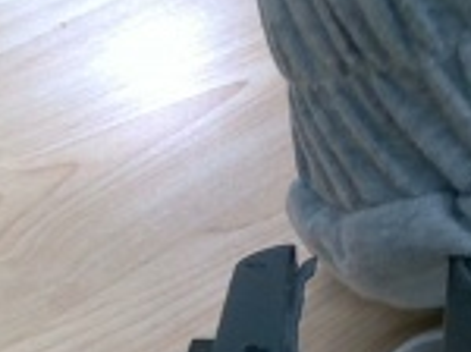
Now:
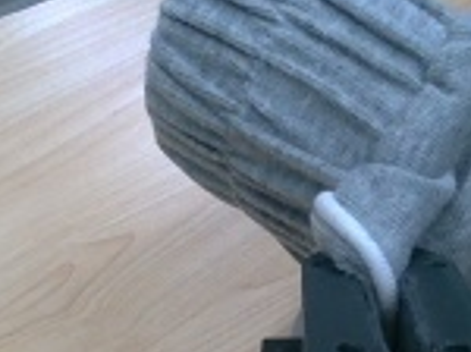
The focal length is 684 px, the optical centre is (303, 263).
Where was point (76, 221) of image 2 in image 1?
[8, 144]
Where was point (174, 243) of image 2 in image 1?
[126, 176]
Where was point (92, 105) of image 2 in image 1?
[35, 14]
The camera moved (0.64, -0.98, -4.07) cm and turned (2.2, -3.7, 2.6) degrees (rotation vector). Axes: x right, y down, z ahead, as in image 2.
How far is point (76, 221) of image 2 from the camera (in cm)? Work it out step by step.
Match in image 1: (8, 144)
Lens distortion: small
Corrected for the turn = (8, 144) rotated by (-2.2, 3.7, -2.6) degrees = (56, 186)
Parallax in y = 186 − 221 = -35 px
Pixels from centre = 186 − 263 = -77 px
Depth = (focal length × move down − pixels from centre × move ahead) ÷ parallax = (684 × (-0.98) − (-77) × (-4.07)) ÷ (-35) = (-670.32 − 313.39) ÷ (-35) = -983.71 ÷ (-35) = 28.1 cm
